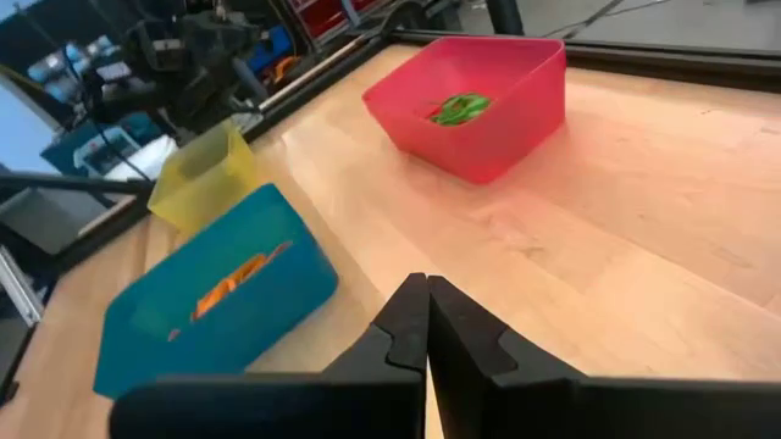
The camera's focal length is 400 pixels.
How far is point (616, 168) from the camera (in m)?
0.287
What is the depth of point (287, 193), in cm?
50.1
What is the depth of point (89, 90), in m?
0.694
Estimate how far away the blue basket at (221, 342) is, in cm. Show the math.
Physical span: about 17.9 cm
Edge pixels: (100, 393), (309, 234)
Apparent span = sqrt((309 - 100)^2 + (393 - 234)^2) = 263 px
Depth = focal length * physical span / apparent span = 400 * 17.9 / 263 = 27.2 cm
